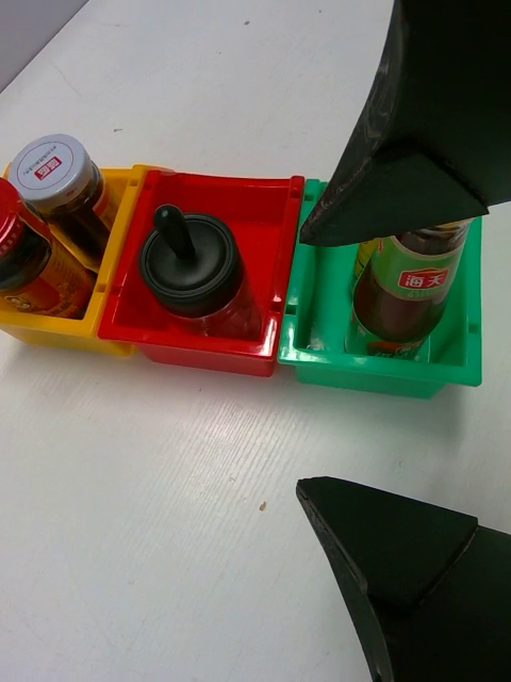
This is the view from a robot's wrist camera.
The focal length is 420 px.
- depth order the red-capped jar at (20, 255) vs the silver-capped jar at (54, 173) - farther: The silver-capped jar.
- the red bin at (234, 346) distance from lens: 26.2 cm.
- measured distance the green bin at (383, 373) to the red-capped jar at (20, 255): 22.9 cm.
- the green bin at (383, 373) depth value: 25.1 cm.
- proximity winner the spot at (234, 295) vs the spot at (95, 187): The spot at (234, 295).
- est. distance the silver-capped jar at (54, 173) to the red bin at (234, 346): 18.5 cm.
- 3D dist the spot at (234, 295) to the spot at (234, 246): 3.0 cm.
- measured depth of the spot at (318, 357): 25.6 cm.
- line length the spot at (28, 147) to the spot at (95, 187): 5.7 cm.
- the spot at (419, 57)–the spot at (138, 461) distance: 31.8 cm.
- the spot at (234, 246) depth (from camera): 24.9 cm.
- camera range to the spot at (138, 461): 32.2 cm.
